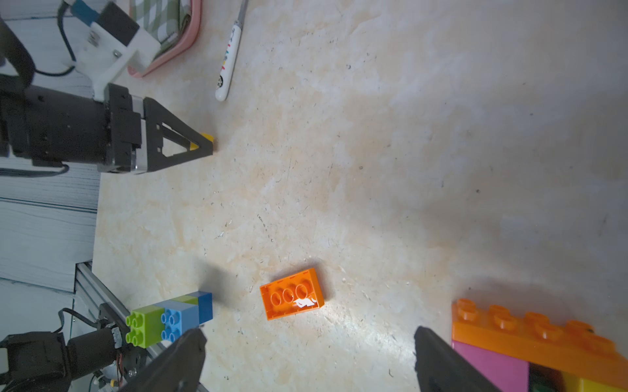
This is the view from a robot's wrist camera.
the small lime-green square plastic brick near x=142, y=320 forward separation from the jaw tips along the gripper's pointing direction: 89 millimeters
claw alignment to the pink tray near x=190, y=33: left by 170 millimeters, up by 155 millimeters
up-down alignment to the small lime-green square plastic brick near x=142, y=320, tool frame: down by 108 millimeters
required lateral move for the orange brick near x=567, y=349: right
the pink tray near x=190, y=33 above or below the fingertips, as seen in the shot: above
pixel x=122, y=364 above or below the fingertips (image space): below
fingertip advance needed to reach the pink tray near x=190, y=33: 314 millimeters
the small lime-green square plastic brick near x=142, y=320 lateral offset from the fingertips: left by 171 millimeters
